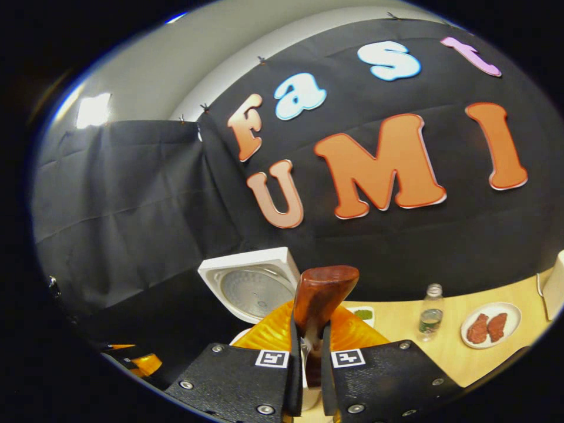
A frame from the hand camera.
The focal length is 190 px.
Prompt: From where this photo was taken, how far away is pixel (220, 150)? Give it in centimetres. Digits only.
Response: 100.9

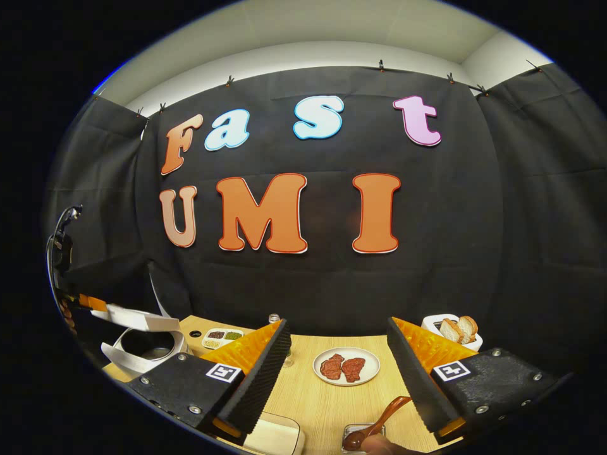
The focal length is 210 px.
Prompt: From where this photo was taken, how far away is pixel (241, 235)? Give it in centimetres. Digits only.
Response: 74.8

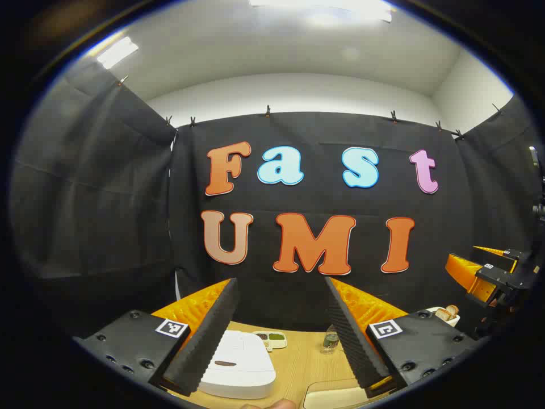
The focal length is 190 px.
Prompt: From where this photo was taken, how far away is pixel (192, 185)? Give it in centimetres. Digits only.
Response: 111.2

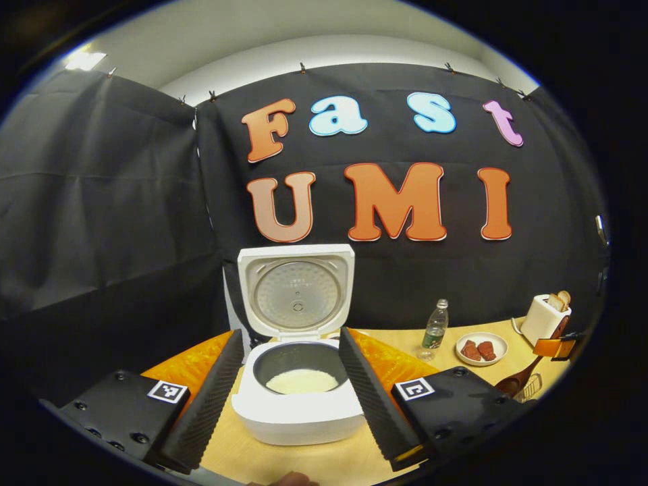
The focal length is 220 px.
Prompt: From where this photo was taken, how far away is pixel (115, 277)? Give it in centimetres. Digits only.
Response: 42.8

